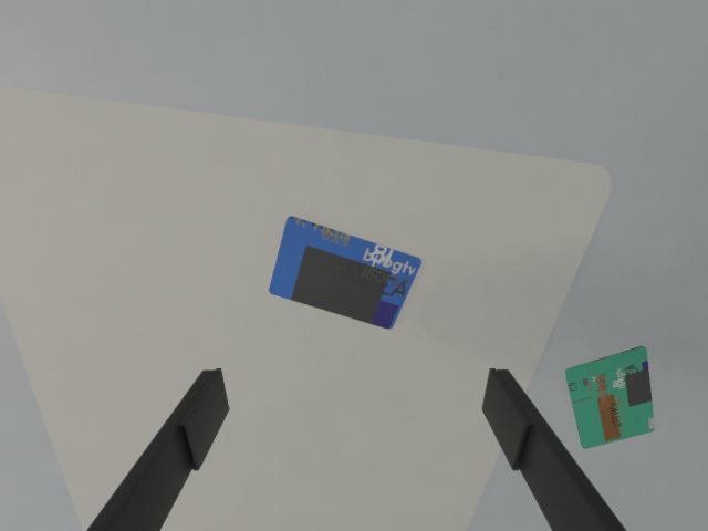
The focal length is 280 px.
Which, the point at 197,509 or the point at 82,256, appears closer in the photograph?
the point at 82,256

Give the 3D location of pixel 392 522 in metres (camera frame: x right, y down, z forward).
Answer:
(0.036, 0.242, 0.268)

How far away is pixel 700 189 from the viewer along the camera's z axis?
15.9cm

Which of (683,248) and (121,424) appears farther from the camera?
(121,424)

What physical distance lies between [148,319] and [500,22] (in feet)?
0.87

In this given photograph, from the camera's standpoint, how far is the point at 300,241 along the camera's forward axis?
0.567 ft

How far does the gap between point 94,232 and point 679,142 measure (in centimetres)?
33.6

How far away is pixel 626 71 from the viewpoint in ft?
0.46

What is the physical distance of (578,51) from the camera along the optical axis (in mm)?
138

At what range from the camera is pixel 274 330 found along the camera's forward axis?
0.643ft

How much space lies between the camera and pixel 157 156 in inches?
6.23

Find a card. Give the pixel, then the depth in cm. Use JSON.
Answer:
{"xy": [342, 273], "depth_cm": 18.0}

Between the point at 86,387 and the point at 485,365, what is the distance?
29.9 cm

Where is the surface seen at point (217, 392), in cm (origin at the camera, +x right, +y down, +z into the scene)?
(-5.0, 4.6, 10.4)

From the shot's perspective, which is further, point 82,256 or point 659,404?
point 659,404

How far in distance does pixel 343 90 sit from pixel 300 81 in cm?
2.2

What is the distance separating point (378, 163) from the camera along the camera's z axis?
6.18 inches

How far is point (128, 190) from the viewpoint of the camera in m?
0.17
